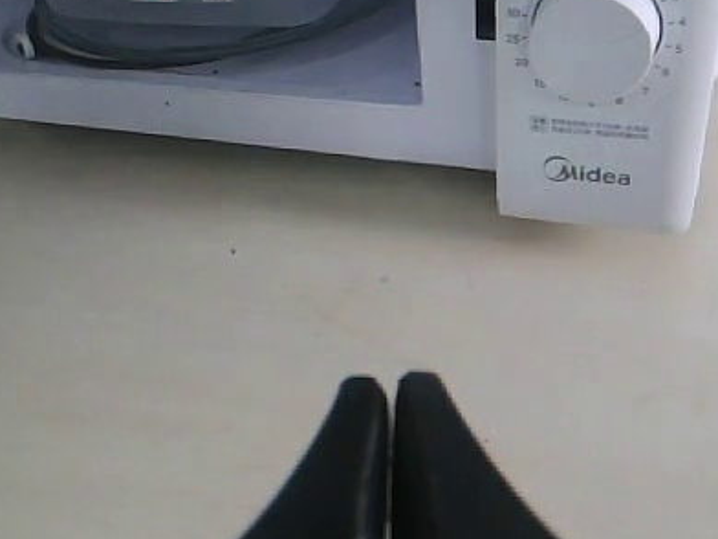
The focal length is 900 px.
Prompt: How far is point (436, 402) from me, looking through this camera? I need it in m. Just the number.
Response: 0.11

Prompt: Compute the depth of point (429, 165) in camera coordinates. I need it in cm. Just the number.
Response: 46

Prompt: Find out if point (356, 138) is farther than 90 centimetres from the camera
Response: No

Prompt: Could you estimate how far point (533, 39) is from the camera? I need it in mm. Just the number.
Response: 314

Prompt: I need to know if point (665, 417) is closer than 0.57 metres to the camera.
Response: Yes

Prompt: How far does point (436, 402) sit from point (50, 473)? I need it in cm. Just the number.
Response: 27

